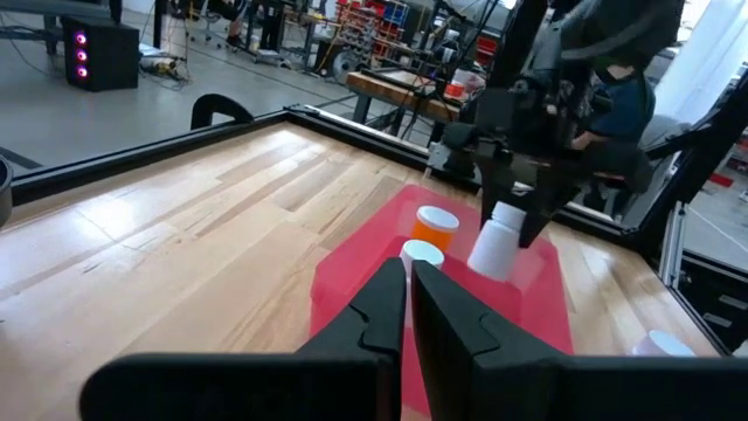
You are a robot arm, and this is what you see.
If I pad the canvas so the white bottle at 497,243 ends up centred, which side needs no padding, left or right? Left.
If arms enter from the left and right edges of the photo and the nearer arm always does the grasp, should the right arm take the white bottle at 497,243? Yes.
